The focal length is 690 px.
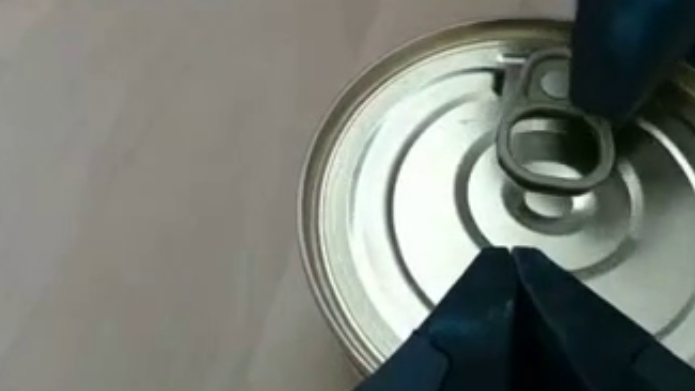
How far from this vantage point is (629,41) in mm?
114

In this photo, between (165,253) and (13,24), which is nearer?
(165,253)

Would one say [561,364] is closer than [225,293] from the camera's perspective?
Yes

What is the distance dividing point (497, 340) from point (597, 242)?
1.90 inches

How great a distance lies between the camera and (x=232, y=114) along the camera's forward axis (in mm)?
172

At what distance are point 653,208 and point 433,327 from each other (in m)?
0.061

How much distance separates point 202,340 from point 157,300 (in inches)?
0.51

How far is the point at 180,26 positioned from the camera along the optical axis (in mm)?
192

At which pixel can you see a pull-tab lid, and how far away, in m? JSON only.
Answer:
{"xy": [559, 199], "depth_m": 0.117}

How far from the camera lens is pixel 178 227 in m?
0.149

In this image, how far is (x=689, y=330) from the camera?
4.02 inches

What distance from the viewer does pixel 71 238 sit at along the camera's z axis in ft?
0.486

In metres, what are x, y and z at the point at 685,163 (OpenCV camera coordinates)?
(0.061, -0.006, 0.119)

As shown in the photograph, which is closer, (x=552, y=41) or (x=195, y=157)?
(x=552, y=41)

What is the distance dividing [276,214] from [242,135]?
25 millimetres

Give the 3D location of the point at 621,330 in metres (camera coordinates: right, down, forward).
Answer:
(0.030, 0.015, 0.073)

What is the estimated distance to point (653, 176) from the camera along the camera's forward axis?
11.9 centimetres

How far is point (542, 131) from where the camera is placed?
122 millimetres
